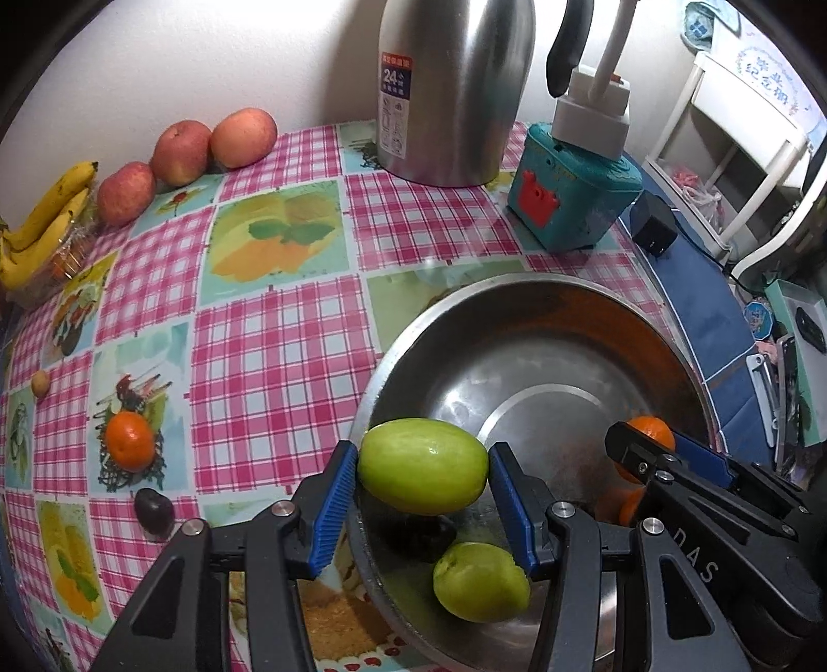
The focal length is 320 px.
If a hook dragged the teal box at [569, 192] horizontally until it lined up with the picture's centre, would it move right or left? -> left
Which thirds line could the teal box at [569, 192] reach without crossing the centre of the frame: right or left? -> right
